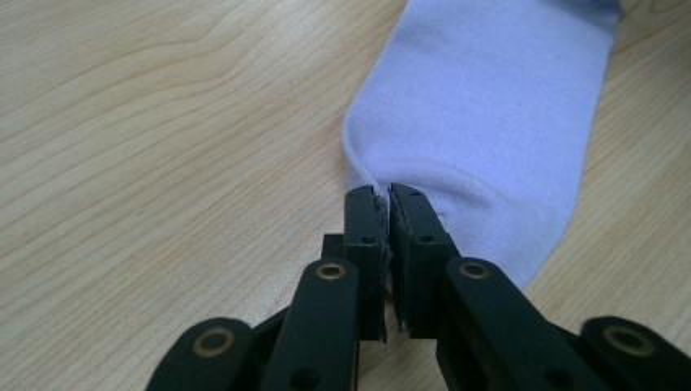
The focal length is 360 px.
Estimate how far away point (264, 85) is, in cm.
14.1
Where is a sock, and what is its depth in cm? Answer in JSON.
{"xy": [471, 111], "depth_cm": 11.8}
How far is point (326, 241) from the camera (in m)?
0.087
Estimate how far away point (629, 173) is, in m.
0.124
